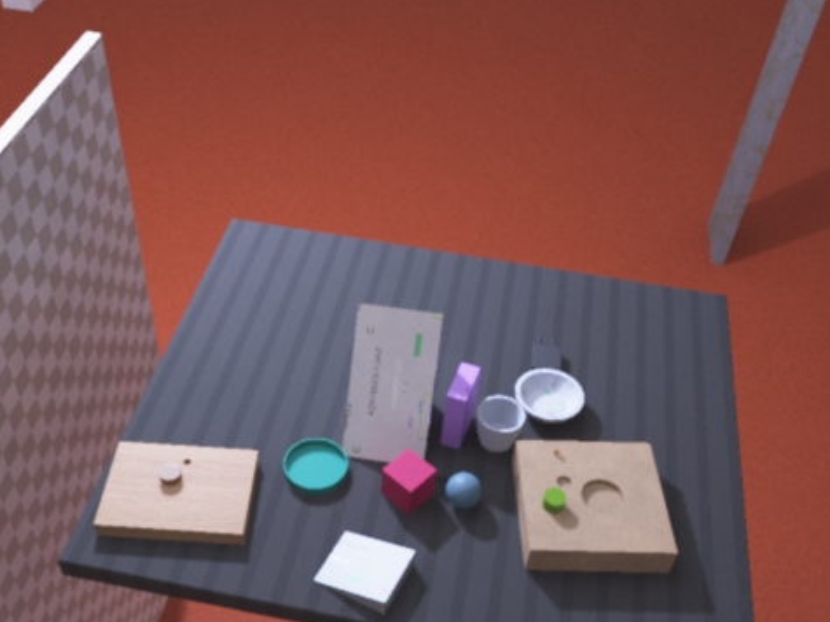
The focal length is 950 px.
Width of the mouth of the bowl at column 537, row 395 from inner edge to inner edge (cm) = 7.4
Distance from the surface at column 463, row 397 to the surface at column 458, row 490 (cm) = 10.5
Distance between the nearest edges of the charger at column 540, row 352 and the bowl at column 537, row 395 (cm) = 1.4
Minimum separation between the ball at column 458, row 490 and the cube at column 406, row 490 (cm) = 1.4
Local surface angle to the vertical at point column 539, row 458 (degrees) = 90
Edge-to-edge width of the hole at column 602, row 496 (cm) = 4.7
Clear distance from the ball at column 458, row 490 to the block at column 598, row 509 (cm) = 4.3
